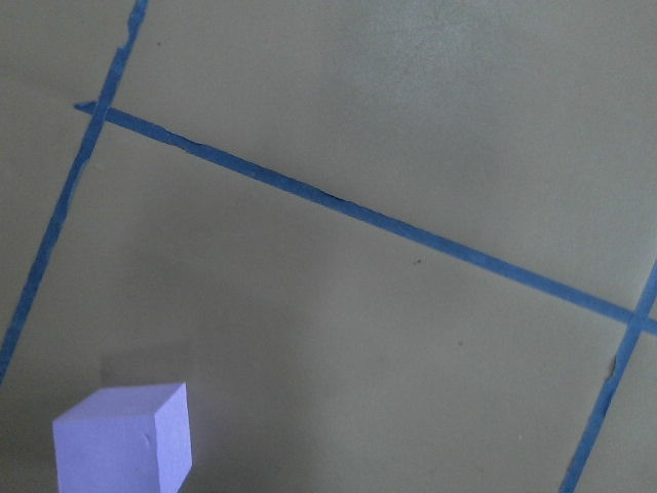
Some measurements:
Quick one: depth of point <27, 391> (centimetres)? Roughly is fine. Just the number.
33

Give the 3D distance separating point <301, 252> and point <423, 479>. Measure in centimetres. Roughly is fine. Just the number.
18

If you measured straight from point <312, 256> to point <527, 121> with a ruler, what would you get (centimetres)? Roughly is fine. Just the number.
18

So how far is point <23, 253> from point <546, 410> (centimetres)? Roughly is fine. Just the number.
39

the depth at point <301, 252> (centimetres)? Roughly is fine. Just the number.
33

